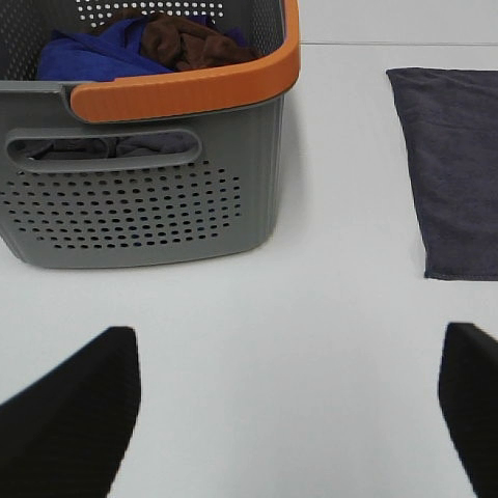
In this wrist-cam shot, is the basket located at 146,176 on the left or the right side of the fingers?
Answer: Left
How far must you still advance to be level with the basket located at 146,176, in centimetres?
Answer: 24.5 centimetres
